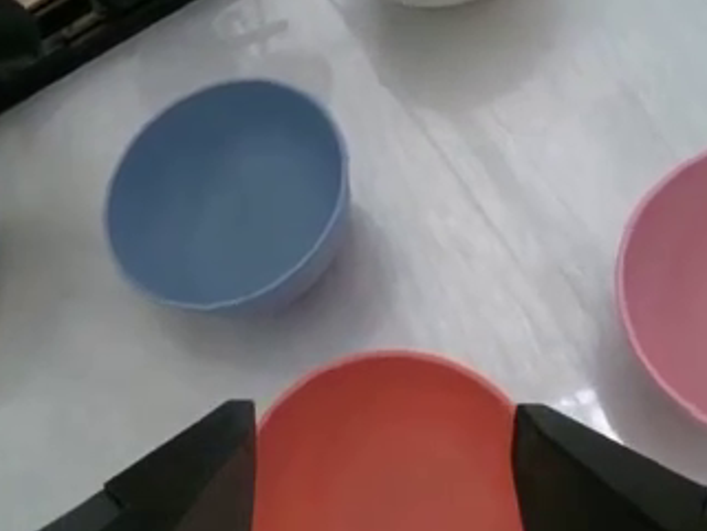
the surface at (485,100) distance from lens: 49.0 centimeters
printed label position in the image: not in view
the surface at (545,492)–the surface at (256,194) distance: 38.9 centimeters
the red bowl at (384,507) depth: 36.8 centimeters
